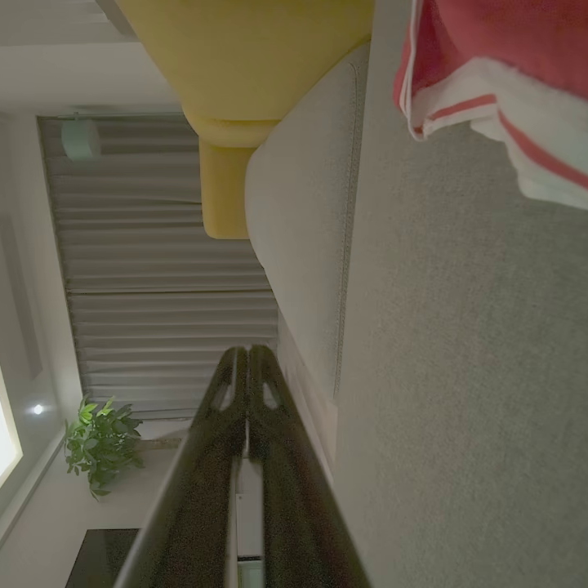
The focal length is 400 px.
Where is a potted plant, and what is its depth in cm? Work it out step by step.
Position in the image: (103, 435)
Endpoints: (64, 450), (136, 446)
Size in pixels = √((136 − 64)² + (450 − 446)²) = 72 px
True size ≈ 61.9 cm
Distance = focal length × true size ÷ size in pixels = 400 × 61.9 ÷ 72 = 343.9 cm
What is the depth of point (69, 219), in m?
3.68
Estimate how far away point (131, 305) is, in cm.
397.9
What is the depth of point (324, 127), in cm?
59.1
